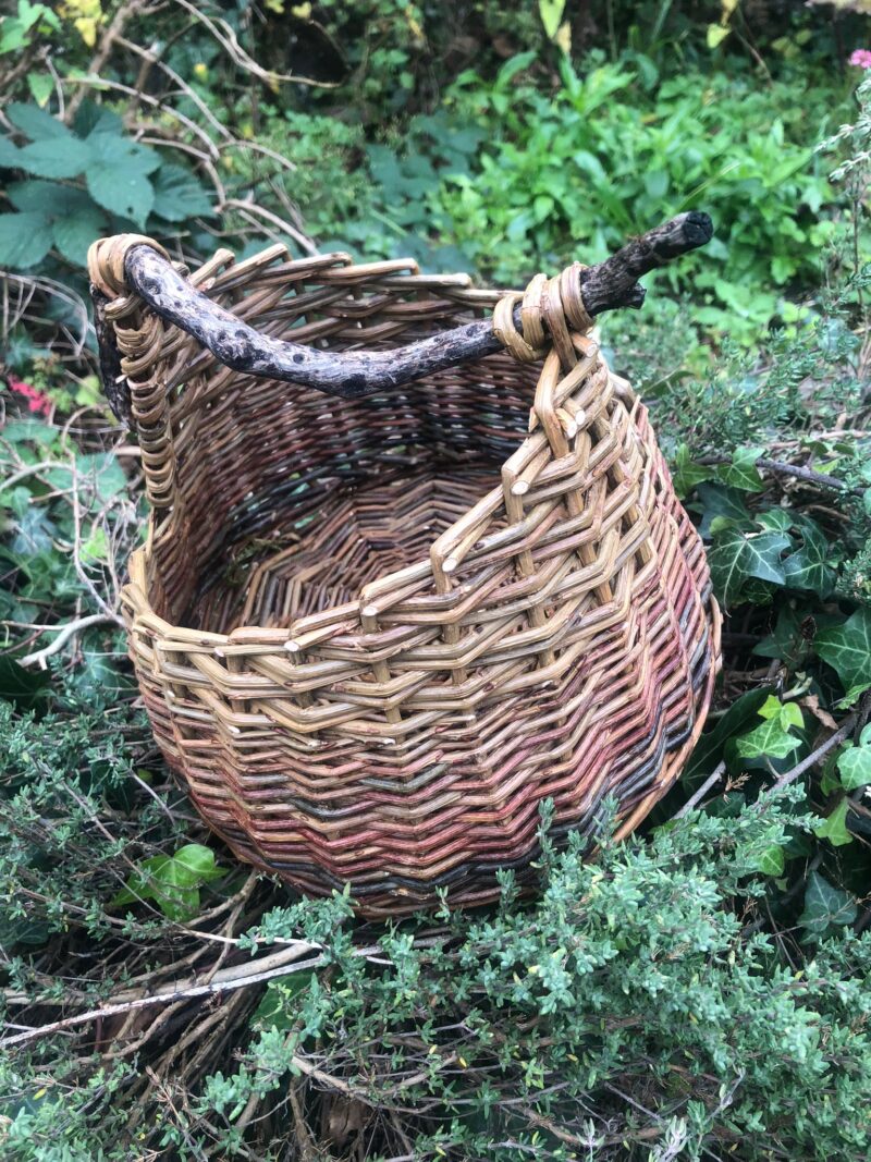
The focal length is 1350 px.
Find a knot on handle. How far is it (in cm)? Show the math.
Pixel: (543, 317)
Edge pixels: (507, 347), (585, 269)
Apparent size = √((585 - 507)² + (347 - 269)²) = 110 px
Real size ≈ 6.0 cm
Depth = focal length · real size / apparent size = 1350 · 6.0 / 110 = 73.6 cm
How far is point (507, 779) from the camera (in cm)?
73.6
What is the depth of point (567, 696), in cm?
73.7
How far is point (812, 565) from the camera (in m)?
0.896
